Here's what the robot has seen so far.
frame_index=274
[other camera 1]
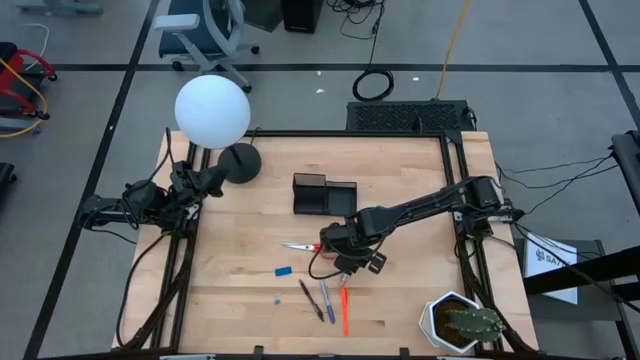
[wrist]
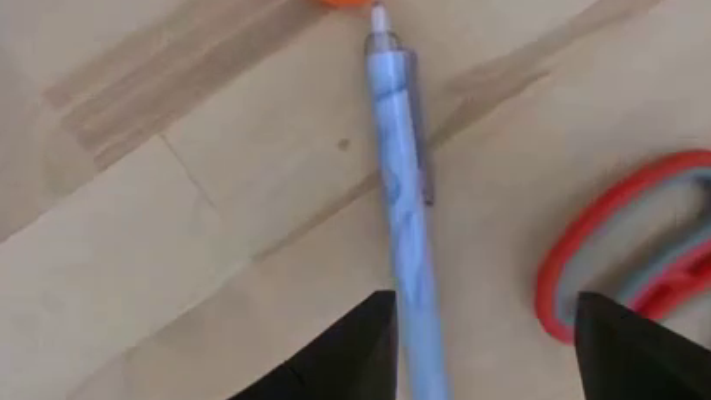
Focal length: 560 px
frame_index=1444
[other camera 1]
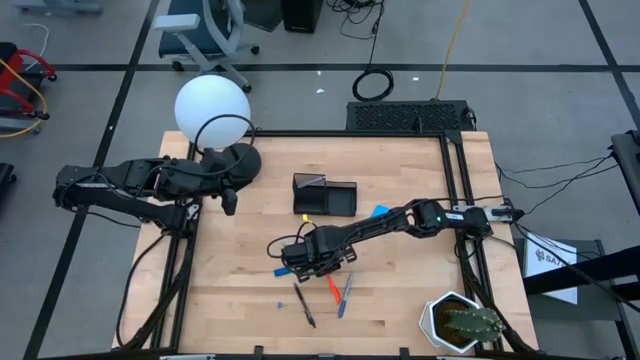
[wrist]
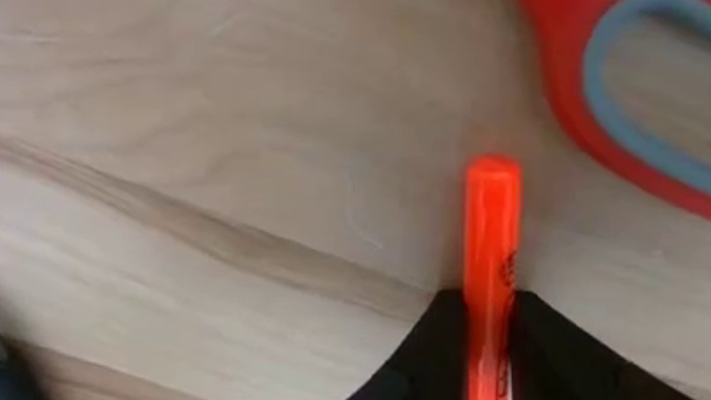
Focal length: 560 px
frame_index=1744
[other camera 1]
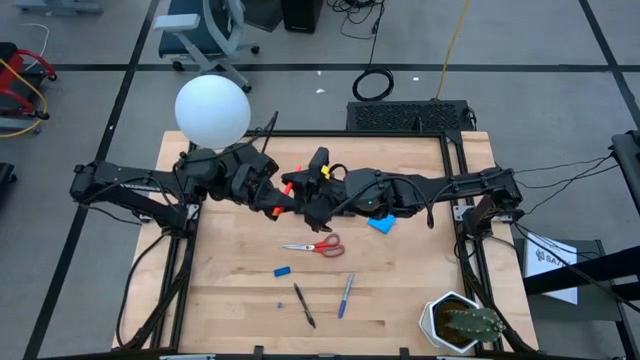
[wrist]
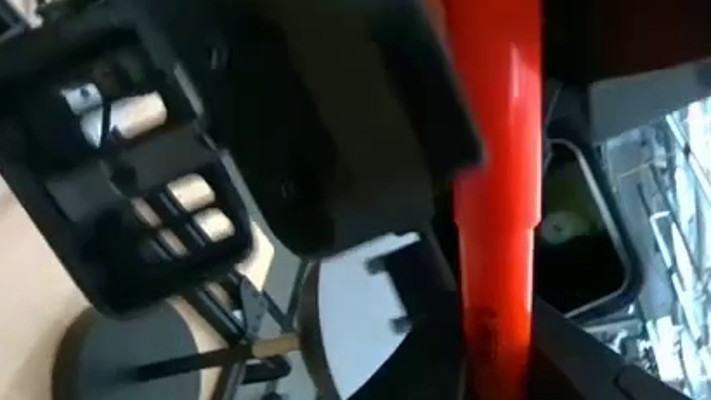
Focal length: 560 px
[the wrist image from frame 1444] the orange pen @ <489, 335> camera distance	9.3 centimetres
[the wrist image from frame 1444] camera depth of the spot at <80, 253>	9.3 centimetres
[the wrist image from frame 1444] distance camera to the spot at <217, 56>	7.8 centimetres
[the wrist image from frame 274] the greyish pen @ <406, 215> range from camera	15.9 centimetres
